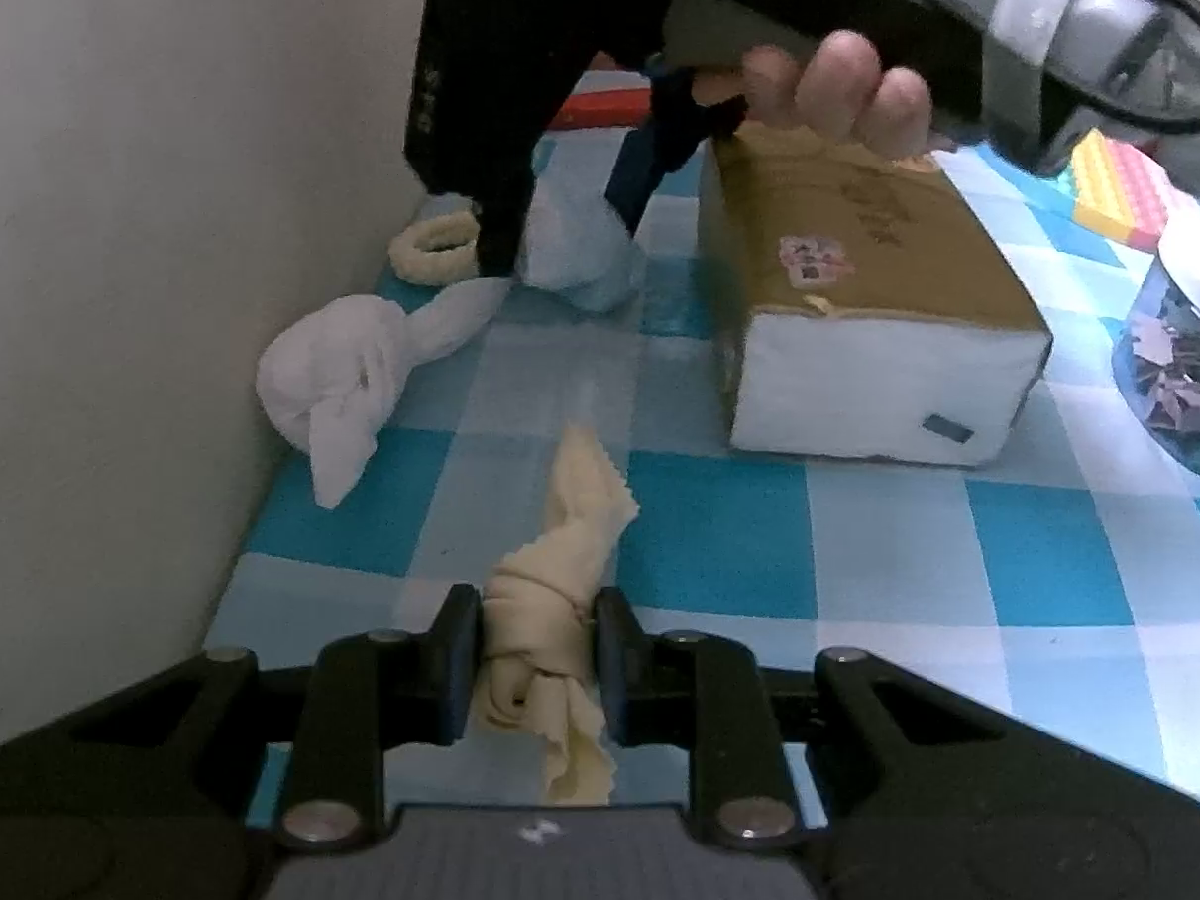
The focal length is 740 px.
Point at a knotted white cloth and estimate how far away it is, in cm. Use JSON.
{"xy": [350, 378], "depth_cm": 21.1}
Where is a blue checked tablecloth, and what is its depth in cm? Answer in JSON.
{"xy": [895, 556], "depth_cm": 19.5}
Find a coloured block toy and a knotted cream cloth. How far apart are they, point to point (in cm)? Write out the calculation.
Coloured block toy: at (1128, 189), depth: about 36.3 cm
Knotted cream cloth: at (548, 596), depth: about 14.4 cm
Difference across the image: about 44.3 cm
Depth difference = 36.3 - 14.4 = 21.9 cm
Total distance = sqrt(difference across the image^2 + depth difference^2) = sqrt(44.3^2 + 21.9^2) = 49.4 cm
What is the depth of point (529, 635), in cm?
13.9
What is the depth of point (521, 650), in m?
0.138
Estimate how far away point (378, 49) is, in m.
0.265
